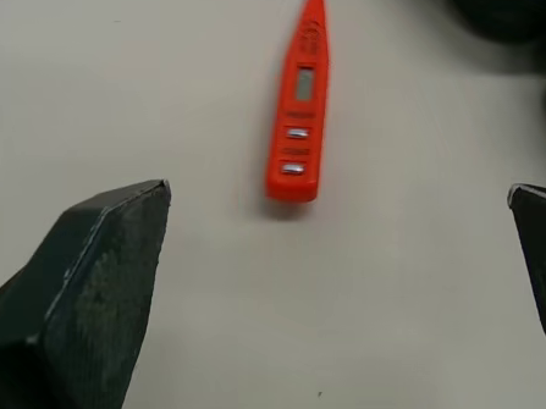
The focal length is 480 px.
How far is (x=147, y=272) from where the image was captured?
8.8cm

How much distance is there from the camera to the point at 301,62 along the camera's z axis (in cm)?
18.9

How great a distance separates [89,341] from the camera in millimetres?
65

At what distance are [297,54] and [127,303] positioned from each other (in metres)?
0.141

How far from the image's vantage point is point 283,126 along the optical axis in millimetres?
173

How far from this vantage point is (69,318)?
6.1cm

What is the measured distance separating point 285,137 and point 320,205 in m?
0.027

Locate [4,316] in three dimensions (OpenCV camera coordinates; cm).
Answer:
(-3.2, 1.3, 5.9)

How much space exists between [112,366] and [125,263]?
0.051 feet

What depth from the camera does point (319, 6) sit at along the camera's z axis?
210 millimetres

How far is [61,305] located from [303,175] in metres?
0.110

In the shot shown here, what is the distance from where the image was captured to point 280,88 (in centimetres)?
19.5

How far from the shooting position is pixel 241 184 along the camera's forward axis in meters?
0.171

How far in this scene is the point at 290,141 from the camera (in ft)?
0.556

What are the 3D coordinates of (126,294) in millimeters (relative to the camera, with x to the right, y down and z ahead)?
(-23, 14, 77)

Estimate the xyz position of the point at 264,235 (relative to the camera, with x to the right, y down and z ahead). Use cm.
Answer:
(-0.3, 1.0, 16.0)
